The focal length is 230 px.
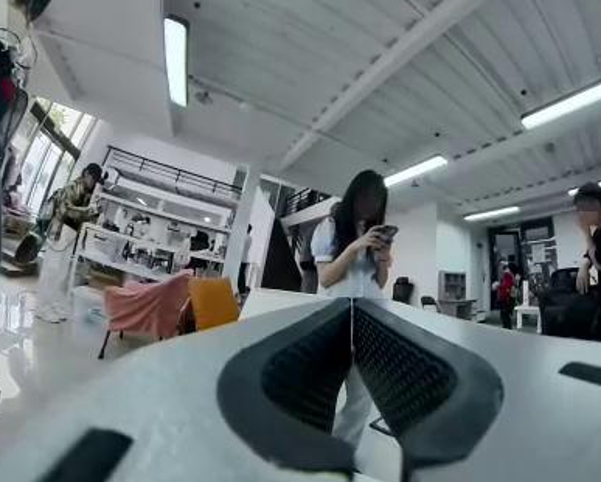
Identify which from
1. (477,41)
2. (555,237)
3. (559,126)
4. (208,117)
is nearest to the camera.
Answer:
(477,41)

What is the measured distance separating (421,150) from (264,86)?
7.775ft

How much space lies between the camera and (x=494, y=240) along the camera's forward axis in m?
5.03

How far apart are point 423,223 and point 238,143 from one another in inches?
165.59

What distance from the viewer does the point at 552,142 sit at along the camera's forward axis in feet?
6.08

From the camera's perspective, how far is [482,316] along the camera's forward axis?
5038 millimetres

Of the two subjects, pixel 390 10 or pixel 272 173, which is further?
pixel 272 173

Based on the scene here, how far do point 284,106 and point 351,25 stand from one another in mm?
1411

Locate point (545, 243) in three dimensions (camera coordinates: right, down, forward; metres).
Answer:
(5.851, 0.439, 3.878)

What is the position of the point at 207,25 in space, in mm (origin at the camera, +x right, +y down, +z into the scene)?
(-984, -1897, 1569)

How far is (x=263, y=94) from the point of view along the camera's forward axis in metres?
2.46

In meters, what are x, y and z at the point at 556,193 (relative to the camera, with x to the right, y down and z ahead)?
(5.107, -0.642, 2.938)

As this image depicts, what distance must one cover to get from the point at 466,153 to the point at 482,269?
3.92 meters

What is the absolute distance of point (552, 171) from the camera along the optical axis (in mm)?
2478

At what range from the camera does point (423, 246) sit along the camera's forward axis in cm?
479.7

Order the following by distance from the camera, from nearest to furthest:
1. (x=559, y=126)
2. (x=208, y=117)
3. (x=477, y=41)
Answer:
(x=477, y=41), (x=559, y=126), (x=208, y=117)

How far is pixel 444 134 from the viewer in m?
2.43

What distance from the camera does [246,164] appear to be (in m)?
4.06

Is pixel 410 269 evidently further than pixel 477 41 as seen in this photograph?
Yes

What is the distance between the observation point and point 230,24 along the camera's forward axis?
60.26 inches

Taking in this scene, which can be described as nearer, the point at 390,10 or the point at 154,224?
the point at 390,10

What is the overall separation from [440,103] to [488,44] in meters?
0.87

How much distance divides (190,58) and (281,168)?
2382mm
